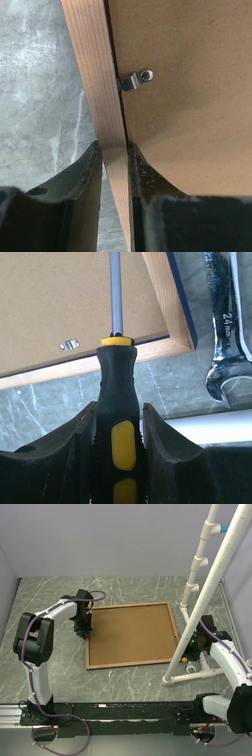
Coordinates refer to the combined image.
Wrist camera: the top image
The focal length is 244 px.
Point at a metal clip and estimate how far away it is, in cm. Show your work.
Position in the image: (137, 80)
Endpoints: (117, 87), (153, 73)
Size in pixels = √((153 - 117)² + (87 - 73)²) = 39 px
Physical size ≈ 1.9 cm
Distance from the camera = focal length · physical size / size in pixels = 244 · 1.9 / 39 = 11.9 cm
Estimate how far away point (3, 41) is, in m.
0.109
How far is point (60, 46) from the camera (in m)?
0.113
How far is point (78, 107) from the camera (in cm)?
13.7
